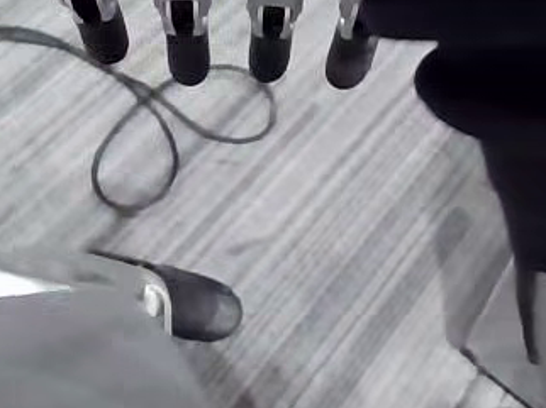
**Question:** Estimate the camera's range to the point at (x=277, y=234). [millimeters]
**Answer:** 592

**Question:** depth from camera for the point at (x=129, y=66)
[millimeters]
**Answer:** 622

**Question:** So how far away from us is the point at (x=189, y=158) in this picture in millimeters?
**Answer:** 599

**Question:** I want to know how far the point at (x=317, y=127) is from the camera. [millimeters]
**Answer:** 644

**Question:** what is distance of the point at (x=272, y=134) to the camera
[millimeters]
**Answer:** 629

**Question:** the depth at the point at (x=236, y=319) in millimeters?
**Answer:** 549

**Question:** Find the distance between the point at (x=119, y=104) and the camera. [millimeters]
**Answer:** 607

